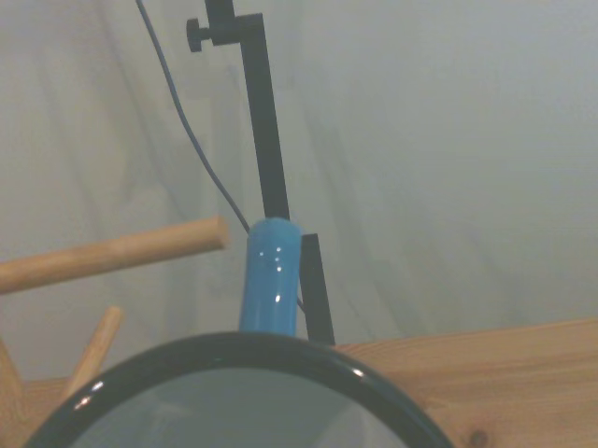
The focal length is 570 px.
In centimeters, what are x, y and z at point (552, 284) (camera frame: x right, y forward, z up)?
(34.5, 78.3, -7.8)

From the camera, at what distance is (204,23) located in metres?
0.664

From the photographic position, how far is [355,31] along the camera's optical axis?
0.666 m

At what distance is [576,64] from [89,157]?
595mm

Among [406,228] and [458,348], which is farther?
[406,228]

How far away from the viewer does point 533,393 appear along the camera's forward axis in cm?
41.1

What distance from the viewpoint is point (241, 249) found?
29.49 inches

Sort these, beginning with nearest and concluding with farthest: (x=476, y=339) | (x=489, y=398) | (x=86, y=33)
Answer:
(x=489, y=398) → (x=476, y=339) → (x=86, y=33)

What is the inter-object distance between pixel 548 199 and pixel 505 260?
9.7 cm

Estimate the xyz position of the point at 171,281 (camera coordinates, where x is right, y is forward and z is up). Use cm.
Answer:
(-16.7, 76.3, -7.2)

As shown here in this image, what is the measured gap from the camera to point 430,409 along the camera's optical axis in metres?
0.409

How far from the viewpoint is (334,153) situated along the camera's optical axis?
72.0cm

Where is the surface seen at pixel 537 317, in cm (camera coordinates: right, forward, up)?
(33.3, 80.2, -12.6)

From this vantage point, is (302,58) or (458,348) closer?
(458,348)

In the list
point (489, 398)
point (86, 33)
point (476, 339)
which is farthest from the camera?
point (86, 33)

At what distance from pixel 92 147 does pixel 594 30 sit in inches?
23.95

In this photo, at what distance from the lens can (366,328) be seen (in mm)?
814

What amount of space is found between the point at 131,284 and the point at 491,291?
48.6 centimetres

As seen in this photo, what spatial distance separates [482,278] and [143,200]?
18.18 inches

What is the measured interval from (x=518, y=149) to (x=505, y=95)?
0.070 metres

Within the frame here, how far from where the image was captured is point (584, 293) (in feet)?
2.586

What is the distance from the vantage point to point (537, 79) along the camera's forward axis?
683 mm
